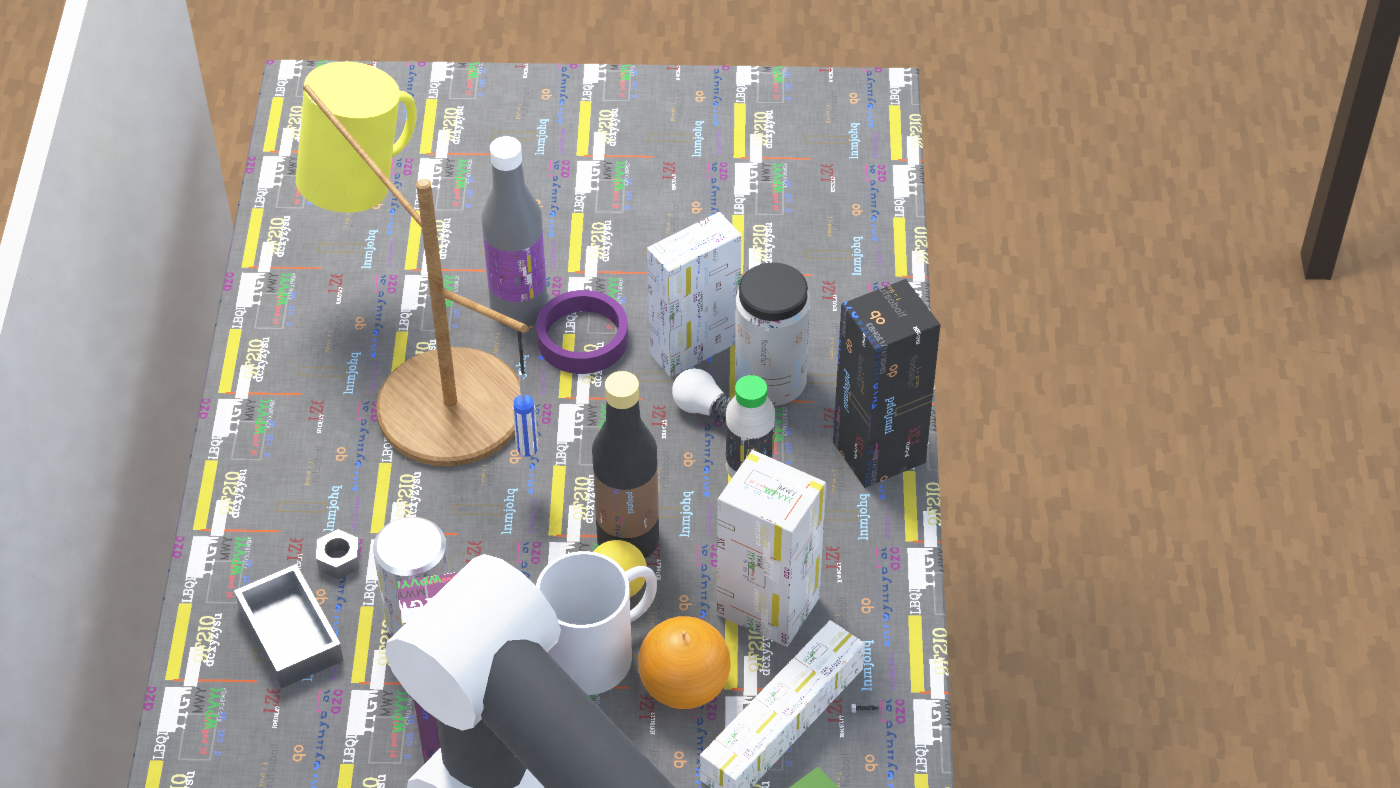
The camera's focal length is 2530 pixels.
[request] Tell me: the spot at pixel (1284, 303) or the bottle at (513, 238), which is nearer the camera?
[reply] the bottle at (513, 238)
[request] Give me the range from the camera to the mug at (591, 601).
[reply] 2.35 m
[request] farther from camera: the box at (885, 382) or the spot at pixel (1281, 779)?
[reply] the spot at pixel (1281, 779)
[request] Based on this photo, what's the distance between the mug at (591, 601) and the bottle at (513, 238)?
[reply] 0.39 m
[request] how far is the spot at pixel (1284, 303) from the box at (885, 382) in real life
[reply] 1.68 m
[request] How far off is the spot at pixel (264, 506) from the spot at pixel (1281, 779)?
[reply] 1.53 m
